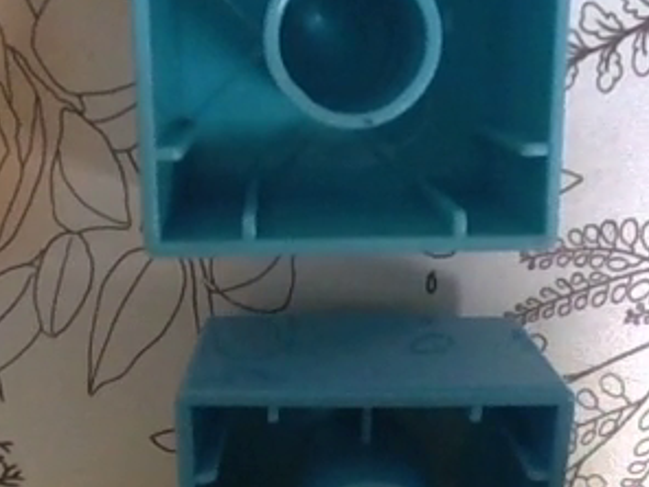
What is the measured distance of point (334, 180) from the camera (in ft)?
0.273

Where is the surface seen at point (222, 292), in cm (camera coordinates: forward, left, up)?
(8.9, 1.1, -0.5)

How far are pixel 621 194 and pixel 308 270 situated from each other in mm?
34

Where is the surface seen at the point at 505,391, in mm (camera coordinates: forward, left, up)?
(69, -15, -12)

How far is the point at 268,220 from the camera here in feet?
0.227

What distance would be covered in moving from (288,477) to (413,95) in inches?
1.67

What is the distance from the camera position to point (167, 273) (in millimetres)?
88

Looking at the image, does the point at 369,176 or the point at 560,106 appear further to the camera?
the point at 369,176

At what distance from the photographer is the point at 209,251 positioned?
64 mm

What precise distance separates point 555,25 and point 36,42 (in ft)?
0.161

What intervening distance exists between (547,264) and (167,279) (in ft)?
0.131

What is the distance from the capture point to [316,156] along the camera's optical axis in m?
0.084

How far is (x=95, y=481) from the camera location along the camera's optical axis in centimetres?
9.3

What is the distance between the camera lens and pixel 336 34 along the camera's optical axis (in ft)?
0.262

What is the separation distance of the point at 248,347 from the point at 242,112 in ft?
0.074

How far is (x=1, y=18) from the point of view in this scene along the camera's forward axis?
0.082 metres

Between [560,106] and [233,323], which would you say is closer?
[560,106]

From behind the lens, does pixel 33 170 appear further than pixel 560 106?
Yes

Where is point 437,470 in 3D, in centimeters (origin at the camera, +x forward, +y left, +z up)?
(8.4, -1.1, -2.3)

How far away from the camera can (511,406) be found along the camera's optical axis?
3.00 inches
